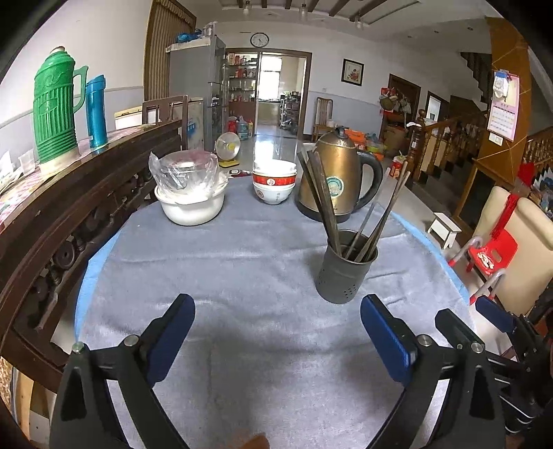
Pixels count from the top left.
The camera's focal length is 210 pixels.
The spot at (165, 104) appears at a camera distance of 1.16 meters.
The grey cloth at (224, 345) and the spot at (347, 382) sit about 0.18 meters from each other.
The spot at (325, 72) and the spot at (410, 93) are 2.18 meters apart.
The spot at (410, 93) appears at a camera distance of 3.43 meters.
